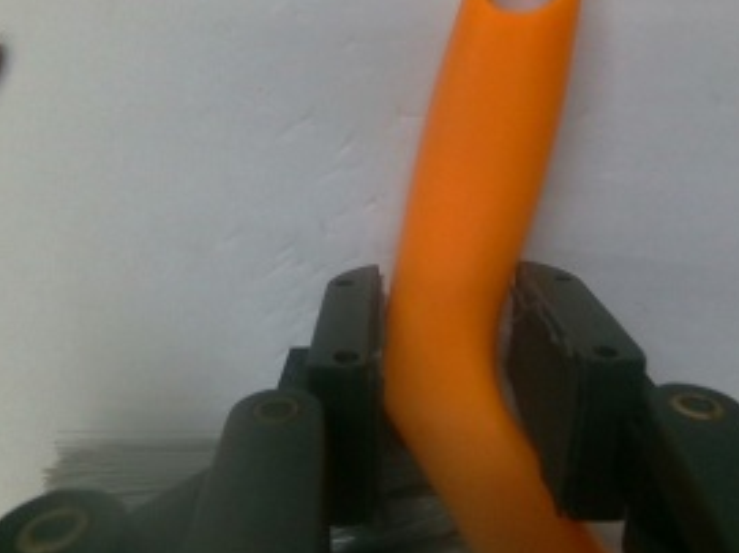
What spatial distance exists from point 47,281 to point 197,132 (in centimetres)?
4.4

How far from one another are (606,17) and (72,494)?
0.129 metres

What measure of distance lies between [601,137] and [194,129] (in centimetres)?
8.5

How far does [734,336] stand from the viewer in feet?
0.338

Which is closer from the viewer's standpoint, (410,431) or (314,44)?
(410,431)

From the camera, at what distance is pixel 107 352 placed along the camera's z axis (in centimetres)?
11.8

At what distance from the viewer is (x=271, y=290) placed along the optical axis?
117 mm

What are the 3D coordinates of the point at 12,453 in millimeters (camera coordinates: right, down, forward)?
(-68, 34, 115)

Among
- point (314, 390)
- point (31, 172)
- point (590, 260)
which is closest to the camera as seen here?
point (314, 390)

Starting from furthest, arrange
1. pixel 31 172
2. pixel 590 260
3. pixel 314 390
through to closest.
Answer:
pixel 31 172, pixel 590 260, pixel 314 390

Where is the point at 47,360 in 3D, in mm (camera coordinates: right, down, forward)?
(-63, 17, 119)

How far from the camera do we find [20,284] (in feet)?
0.409

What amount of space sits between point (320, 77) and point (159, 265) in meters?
0.053

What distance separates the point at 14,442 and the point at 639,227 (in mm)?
126

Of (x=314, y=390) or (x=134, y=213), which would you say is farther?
(x=134, y=213)

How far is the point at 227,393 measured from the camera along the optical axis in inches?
4.43

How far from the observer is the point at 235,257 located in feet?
0.394

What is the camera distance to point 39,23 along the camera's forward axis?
144mm

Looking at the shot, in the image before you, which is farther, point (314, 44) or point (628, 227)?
point (314, 44)

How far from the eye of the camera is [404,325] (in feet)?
0.289

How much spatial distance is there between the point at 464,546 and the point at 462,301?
0.035 m

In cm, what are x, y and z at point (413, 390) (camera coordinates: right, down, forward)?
(0.6, 1.6, 8.5)

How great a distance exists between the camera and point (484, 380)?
0.279 feet
